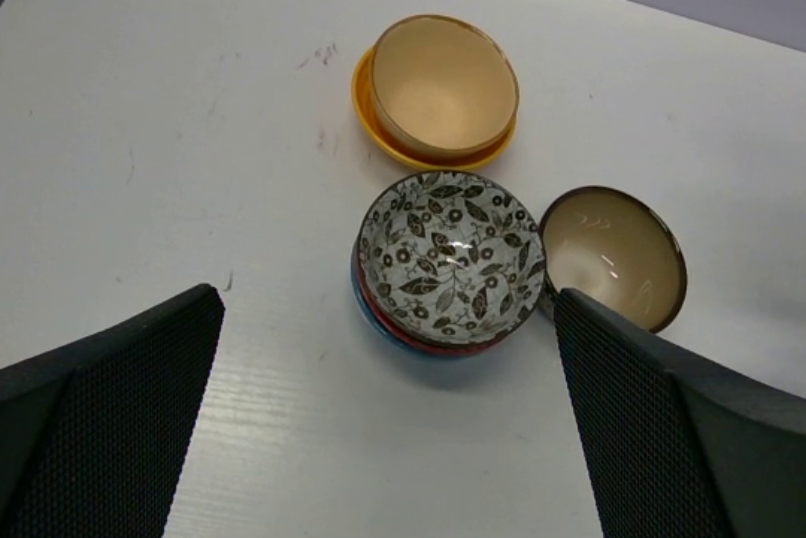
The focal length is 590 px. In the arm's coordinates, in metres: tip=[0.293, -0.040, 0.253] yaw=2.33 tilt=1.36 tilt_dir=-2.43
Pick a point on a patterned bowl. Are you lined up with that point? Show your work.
Patterned bowl: pixel (451, 262)
Going straight down, the gripper lands at: (306, 432)
Offset right in the picture ~ 0.086 m
Offset up in the picture ~ 0.111 m
Picture right, in the arm's axes = (cos(yaw), sin(yaw)) = (cos(2.33), sin(2.33)) = (-0.688, 0.725)
Picture up, in the arm's axes = (-sin(yaw), cos(yaw)) = (-0.725, -0.688)
Move = offset right * picture right + offset up * picture up = 0.086 * (-0.688, 0.725) + 0.111 * (-0.725, -0.688) = (-0.140, -0.014) m
Goal = tip + move = (0.293, -0.040) + (-0.140, -0.014) = (0.153, -0.054) m
Distance to move = sqrt((-0.140)**2 + (-0.014)**2) = 0.141 m
Lined up (within 0.02 m)? 0.141 >= 0.02, so no
